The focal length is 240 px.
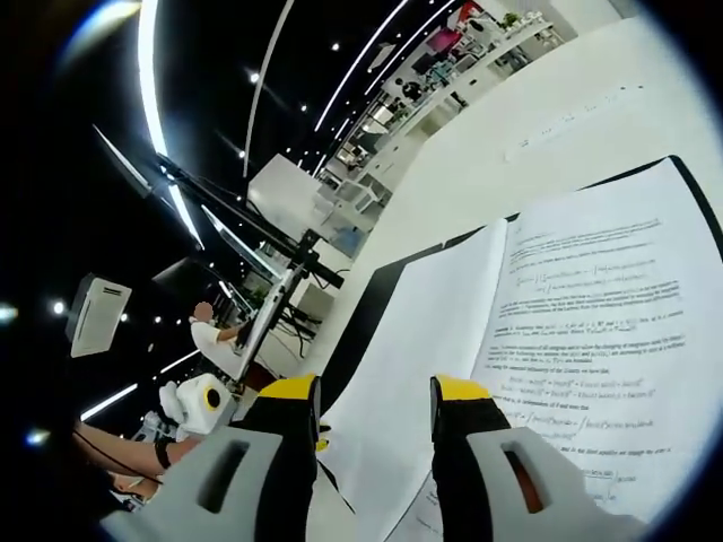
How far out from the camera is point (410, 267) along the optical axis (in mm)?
349

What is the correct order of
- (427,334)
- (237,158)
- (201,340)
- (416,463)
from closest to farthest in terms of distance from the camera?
(416,463) < (427,334) < (201,340) < (237,158)

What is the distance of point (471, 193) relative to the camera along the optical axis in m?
0.319

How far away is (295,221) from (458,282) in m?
4.438

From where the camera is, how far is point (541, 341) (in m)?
0.116

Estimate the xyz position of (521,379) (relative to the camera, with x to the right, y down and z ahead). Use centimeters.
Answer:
(9.1, 6.3, 11.3)

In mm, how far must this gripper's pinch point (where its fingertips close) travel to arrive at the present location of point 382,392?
115

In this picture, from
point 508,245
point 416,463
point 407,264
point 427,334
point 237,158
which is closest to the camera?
point 416,463

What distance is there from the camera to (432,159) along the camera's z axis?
2.062 feet

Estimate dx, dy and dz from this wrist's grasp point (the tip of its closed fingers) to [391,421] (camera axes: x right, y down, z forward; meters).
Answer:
(0.014, 0.069, 0.059)

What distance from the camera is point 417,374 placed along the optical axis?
201 mm

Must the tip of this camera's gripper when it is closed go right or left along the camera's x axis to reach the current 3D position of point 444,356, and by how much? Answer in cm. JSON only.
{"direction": "right", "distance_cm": 5.8}

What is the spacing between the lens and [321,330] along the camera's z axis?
0.536 metres

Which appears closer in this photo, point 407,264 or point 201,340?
point 407,264

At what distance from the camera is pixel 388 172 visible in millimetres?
2618

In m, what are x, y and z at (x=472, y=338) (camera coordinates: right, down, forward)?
(0.080, 0.049, 0.171)

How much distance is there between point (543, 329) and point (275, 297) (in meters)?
0.464

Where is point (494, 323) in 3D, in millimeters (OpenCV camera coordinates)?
(92, 36, 160)

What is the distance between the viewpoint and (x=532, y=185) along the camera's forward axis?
0.207m

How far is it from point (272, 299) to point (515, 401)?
0.470m

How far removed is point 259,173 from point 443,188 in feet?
15.883

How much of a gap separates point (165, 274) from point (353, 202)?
8.785 ft

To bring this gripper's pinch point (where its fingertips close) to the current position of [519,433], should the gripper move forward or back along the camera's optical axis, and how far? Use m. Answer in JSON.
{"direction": "back", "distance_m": 0.073}

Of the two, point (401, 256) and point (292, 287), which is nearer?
point (401, 256)

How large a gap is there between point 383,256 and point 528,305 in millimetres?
355

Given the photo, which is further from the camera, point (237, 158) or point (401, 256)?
point (237, 158)

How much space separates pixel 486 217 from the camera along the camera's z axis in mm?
257
